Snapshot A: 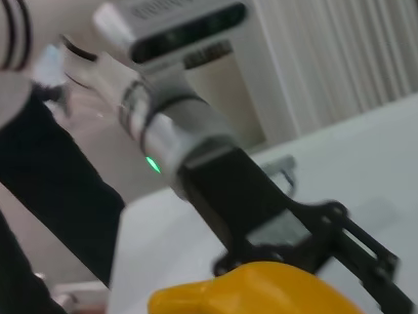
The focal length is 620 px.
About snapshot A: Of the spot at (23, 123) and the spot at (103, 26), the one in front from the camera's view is the spot at (103, 26).
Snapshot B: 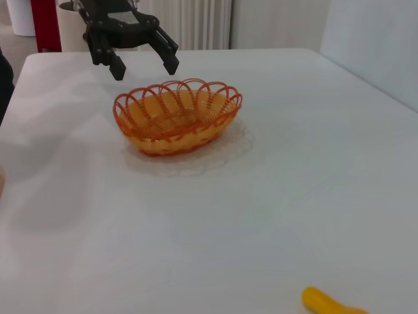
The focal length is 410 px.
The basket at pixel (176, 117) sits 1.8 feet from the camera.
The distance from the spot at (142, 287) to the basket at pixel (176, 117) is 0.9 feet.
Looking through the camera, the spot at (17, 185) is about 1.3 feet away.
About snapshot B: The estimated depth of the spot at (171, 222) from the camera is 1.2 feet.
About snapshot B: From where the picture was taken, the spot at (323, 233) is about 1.2 feet away.
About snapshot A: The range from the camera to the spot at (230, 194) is 1.3 feet.
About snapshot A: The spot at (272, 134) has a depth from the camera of 6.6 feet.
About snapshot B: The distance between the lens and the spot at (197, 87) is 2.2 feet.
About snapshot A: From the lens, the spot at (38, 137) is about 4.1 feet away.
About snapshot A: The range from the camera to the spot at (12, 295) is 4.2 feet.
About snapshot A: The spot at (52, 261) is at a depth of 7.6 feet.
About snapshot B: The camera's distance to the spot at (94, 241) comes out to 1.1 feet.
